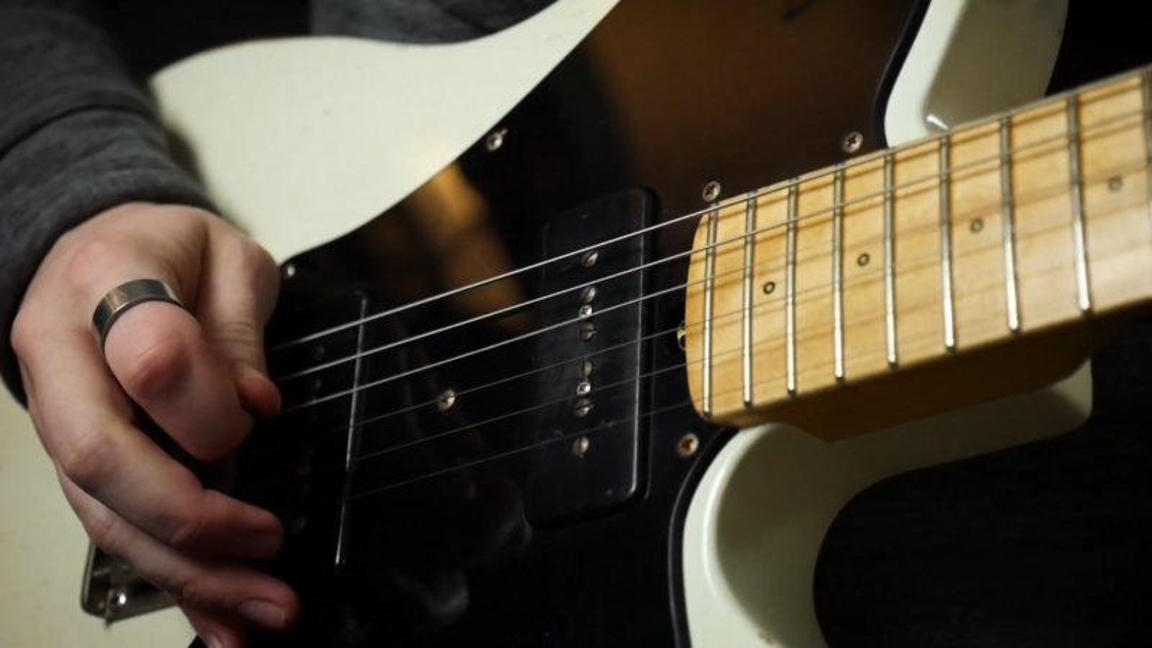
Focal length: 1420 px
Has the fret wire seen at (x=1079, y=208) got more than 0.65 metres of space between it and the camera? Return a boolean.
False

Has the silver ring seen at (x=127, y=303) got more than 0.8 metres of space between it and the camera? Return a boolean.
False

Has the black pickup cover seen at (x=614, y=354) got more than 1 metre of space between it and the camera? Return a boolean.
False

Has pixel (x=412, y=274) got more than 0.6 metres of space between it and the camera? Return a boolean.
False

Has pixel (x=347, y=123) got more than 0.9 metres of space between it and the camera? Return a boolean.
False

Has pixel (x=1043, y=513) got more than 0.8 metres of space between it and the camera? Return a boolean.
False

